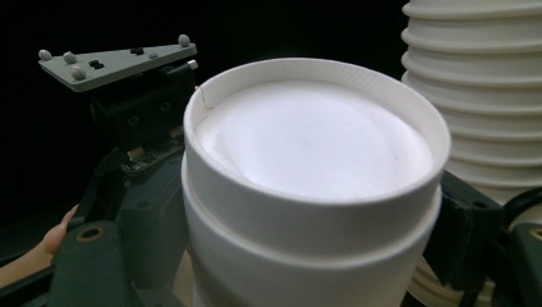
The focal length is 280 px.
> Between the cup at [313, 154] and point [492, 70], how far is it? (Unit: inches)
Approx. 3.6 inches
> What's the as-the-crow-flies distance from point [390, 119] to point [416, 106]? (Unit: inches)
Approx. 0.3 inches
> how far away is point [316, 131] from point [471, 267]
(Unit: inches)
Approx. 2.2 inches
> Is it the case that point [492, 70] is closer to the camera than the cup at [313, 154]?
No
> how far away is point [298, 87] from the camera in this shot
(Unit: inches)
Approx. 3.6 inches
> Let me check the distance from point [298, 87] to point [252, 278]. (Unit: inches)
Approx. 2.3 inches
